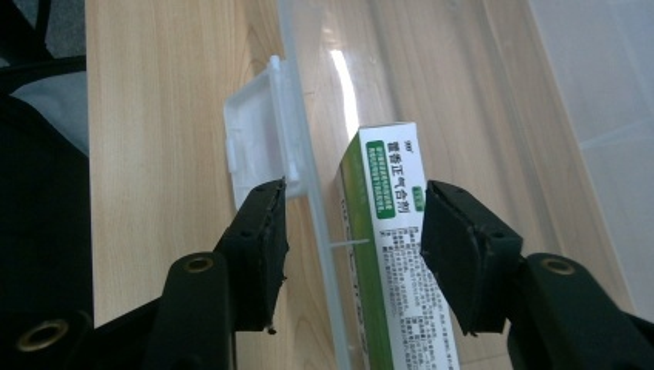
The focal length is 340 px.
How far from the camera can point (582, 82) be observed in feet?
0.92

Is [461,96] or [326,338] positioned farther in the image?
[461,96]

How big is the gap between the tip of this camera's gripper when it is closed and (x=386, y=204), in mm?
38

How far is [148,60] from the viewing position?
0.26 m

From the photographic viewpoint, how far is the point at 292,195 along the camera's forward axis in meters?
0.15

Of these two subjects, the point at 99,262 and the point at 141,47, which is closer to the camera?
the point at 99,262

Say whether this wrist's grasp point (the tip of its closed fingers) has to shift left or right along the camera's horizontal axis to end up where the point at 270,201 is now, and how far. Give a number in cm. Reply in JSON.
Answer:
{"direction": "left", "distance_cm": 2.4}

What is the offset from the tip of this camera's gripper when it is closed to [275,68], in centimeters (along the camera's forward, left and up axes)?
(4.2, 3.2, 6.2)

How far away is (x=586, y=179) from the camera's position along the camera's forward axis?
0.856ft

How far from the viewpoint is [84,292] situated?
0.859 feet

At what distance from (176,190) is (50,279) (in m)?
0.13

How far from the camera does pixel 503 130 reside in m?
0.26

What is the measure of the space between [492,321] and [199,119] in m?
0.23

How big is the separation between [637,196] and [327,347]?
26.6 centimetres

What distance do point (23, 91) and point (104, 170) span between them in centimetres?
21.0

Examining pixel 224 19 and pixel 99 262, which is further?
pixel 224 19

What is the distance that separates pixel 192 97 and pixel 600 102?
0.33 metres

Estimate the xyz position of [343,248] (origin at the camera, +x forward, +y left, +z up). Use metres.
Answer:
(0.233, -0.012, -0.044)

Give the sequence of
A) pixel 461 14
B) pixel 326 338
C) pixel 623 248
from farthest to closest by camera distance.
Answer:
pixel 461 14 > pixel 623 248 > pixel 326 338

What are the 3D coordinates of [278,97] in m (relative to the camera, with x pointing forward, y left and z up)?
(0.151, 0.021, 0.040)

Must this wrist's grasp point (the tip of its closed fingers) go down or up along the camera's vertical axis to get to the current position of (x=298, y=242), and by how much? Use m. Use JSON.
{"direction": "down", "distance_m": 0.032}

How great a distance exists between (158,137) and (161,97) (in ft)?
0.10

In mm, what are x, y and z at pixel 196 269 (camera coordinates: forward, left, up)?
(68, 26, -17)

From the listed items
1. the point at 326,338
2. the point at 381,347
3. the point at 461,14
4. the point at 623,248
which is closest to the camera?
the point at 381,347

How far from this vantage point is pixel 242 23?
0.880 ft

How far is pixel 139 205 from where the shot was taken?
23.2cm

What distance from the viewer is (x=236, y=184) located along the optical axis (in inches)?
7.28
